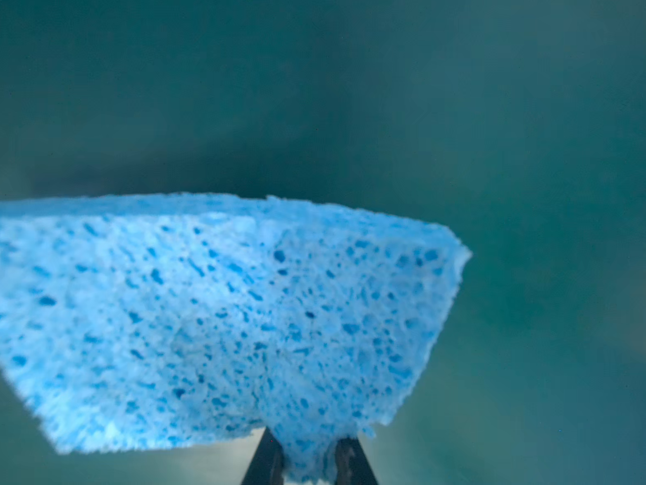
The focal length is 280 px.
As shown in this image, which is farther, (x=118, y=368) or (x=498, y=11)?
(x=498, y=11)

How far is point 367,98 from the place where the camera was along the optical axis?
4.58 inches

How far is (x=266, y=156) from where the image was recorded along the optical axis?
0.352 feet

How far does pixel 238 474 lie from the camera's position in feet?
0.398

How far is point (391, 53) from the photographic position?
11.7 centimetres

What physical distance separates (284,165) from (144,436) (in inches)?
3.81

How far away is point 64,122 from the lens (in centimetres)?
8.7

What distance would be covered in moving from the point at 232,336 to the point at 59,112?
0.087 m

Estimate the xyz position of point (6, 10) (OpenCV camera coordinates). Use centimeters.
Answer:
(-9.1, -6.2, 8.0)

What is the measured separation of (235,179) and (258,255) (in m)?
0.051

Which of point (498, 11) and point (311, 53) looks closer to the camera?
point (311, 53)

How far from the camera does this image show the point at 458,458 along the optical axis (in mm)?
165

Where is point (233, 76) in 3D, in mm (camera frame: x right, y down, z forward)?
(-32, -54, 101)

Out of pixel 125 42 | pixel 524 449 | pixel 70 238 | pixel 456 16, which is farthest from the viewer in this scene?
pixel 524 449

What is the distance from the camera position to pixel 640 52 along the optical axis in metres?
0.156

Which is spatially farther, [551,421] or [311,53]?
[551,421]

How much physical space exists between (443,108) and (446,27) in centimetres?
2.8

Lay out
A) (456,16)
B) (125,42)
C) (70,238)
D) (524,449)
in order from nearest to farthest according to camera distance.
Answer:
(70,238), (125,42), (456,16), (524,449)

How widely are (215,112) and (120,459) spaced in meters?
0.135

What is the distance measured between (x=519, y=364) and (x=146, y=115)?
0.219 metres

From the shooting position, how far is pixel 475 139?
13.5 cm

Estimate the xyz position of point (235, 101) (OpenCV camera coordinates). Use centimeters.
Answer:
(-3.2, -4.7, 10.2)

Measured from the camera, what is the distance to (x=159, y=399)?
7.5 centimetres
